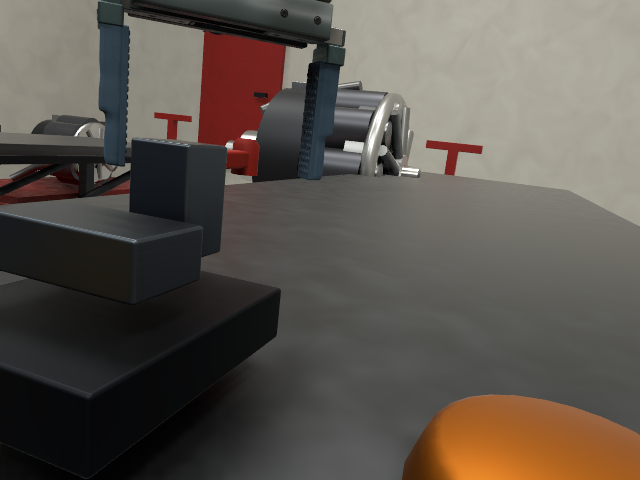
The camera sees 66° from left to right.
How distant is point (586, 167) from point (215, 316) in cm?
602.6

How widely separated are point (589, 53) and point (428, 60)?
168.6 centimetres

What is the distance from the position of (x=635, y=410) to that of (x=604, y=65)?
5999mm

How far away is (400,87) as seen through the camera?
5.980 meters

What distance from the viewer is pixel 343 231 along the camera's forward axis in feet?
2.395

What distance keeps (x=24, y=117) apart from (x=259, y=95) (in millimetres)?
3013

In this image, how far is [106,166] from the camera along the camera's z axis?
12.403 ft

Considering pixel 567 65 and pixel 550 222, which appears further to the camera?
pixel 567 65

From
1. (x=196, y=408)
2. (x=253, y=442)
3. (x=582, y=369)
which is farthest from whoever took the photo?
(x=582, y=369)

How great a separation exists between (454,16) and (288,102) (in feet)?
13.912

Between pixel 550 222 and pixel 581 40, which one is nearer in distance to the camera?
pixel 550 222

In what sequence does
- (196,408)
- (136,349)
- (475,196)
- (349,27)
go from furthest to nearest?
(349,27) → (475,196) → (196,408) → (136,349)

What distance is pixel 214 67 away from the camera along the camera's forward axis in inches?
265.13

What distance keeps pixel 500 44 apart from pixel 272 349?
6043 mm

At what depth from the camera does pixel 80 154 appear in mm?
2534

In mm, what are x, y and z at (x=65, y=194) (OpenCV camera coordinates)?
(-1728, -309, 3362)

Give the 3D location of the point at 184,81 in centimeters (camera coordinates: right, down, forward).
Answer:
(-192.0, -224.6, 701.7)

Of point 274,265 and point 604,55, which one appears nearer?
point 274,265

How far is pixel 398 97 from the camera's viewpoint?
224.2 cm

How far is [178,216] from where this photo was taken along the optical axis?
24.6 cm

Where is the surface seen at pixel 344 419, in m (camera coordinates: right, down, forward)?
(0.012, 0.086, 0.237)

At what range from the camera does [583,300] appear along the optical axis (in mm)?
498

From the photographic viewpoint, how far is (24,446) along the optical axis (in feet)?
0.542
